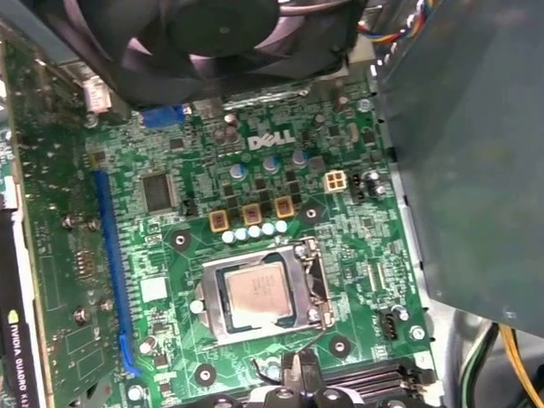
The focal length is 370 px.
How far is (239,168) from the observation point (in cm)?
20.5

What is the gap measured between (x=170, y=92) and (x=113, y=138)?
7.6 cm

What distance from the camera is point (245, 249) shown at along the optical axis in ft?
0.680

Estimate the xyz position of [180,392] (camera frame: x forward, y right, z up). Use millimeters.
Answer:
(199, -50, -104)

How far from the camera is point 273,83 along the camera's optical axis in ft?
0.558

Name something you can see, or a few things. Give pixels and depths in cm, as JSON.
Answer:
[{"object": "round black fan", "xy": [217, 20], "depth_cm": 11.4}, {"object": "graphics card", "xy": [59, 262], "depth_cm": 15.0}, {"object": "cpu", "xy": [258, 296], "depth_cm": 19.8}, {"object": "grey box", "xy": [476, 151], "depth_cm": 14.2}]

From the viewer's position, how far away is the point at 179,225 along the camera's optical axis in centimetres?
20.9

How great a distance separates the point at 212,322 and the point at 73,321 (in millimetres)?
72

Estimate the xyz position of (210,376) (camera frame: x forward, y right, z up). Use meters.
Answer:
(0.200, -0.034, -0.095)

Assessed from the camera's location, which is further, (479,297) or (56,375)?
(479,297)

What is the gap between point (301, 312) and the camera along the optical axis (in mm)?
201

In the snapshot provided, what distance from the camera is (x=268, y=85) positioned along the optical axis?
0.561 ft

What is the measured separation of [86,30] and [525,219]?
0.517ft

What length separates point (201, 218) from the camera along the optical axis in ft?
0.688

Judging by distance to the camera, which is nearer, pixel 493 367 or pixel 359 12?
pixel 359 12

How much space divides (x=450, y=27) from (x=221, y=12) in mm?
91

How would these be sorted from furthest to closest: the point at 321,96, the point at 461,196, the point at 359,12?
the point at 321,96 → the point at 461,196 → the point at 359,12

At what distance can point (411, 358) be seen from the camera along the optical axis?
0.201 metres
